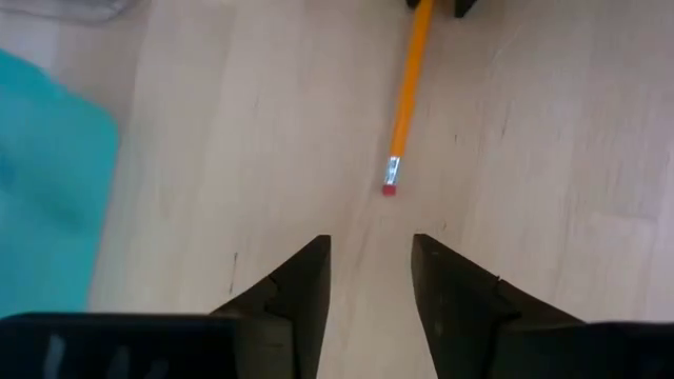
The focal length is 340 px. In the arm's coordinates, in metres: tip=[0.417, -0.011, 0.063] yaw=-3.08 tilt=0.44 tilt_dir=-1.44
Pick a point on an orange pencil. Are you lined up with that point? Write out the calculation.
Orange pencil: pixel (396, 151)
Where the gripper would land: (364, 242)
Error right in the picture: about 0.017 m
Error up in the picture: about 0.046 m
Picture right, in the arm's axes = (cos(yaw), sin(yaw)) = (cos(-3.08), sin(-3.08)) = (-0.998, -0.062)
Picture up, in the arm's axes = (-sin(yaw), cos(yaw)) = (0.062, -0.998)
Move = error right * picture right + error up * picture up = 0.017 * (-0.998, -0.062) + 0.046 * (0.062, -0.998) = (-0.014, -0.047) m
Target = tip + move = (0.417, -0.011) + (-0.014, -0.047) = (0.403, -0.058) m
Length of the move = sqrt((-0.014)^2 + (-0.047)^2) = 0.049 m
Lined up (within 0.02 m)? 0.049 >= 0.02, so no
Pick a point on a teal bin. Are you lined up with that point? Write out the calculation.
Teal bin: pixel (57, 130)
Where the gripper would land: (364, 242)
Error right in the picture: about -0.128 m
Error up in the picture: about 0.048 m
Picture right, in the arm's axes = (cos(yaw), sin(yaw)) = (cos(-3.08), sin(-3.08)) = (-0.998, -0.062)
Picture up, in the arm's axes = (-sin(yaw), cos(yaw)) = (0.062, -0.998)
Move = error right * picture right + error up * picture up = -0.128 * (-0.998, -0.062) + 0.048 * (0.062, -0.998) = (0.131, -0.040) m
Target = tip + move = (0.417, -0.011) + (0.131, -0.040) = (0.548, -0.051) m
Length of the move = sqrt(0.131^2 + (-0.040)^2) = 0.137 m
Lined up (within 0.02 m)? 0.137 >= 0.02, so no
